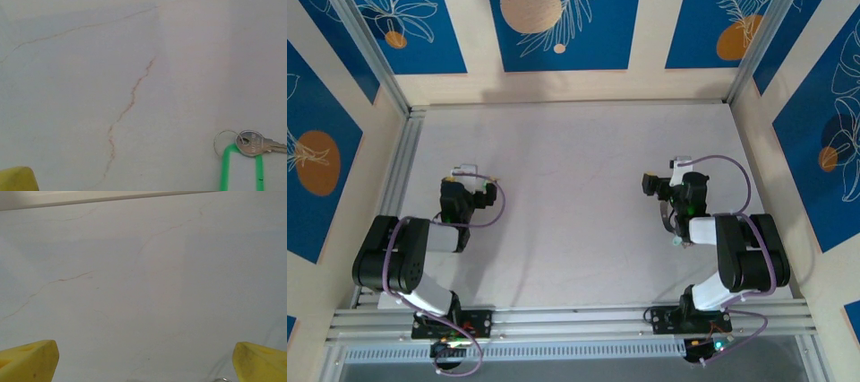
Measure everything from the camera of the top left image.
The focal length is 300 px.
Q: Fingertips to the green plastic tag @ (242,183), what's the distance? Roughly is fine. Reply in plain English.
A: It's 7 cm.
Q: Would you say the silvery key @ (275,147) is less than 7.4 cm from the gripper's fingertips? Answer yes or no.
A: No
